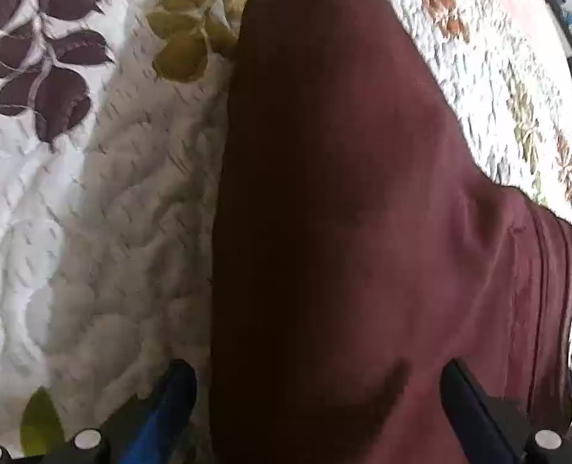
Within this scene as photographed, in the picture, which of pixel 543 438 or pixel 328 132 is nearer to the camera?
pixel 543 438

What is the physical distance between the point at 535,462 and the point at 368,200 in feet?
0.273

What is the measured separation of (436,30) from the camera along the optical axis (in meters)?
0.258

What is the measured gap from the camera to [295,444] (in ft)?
0.297

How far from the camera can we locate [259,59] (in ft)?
0.377

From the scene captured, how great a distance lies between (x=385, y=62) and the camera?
117 millimetres

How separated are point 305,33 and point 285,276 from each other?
78 mm

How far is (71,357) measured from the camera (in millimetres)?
96

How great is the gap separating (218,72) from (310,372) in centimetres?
11.5

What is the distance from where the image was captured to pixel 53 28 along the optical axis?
3.89 inches

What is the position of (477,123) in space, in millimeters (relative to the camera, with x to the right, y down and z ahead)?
(157, -95, 275)

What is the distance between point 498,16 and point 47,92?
550 mm

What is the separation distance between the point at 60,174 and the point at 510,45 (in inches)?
21.05

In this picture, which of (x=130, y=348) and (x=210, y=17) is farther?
(x=210, y=17)

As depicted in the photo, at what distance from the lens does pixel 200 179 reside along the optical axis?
129 millimetres

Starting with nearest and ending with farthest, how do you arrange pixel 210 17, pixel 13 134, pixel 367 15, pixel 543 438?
1. pixel 543 438
2. pixel 13 134
3. pixel 367 15
4. pixel 210 17

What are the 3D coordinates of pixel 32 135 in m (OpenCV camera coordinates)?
(-0.080, -0.032, 0.095)

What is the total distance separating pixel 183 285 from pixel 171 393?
0.038 meters

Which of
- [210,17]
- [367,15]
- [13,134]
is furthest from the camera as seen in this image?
[210,17]

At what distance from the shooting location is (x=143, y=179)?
11.7 cm

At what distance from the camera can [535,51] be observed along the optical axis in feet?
1.727

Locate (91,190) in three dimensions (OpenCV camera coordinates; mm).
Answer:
(-61, -14, 106)
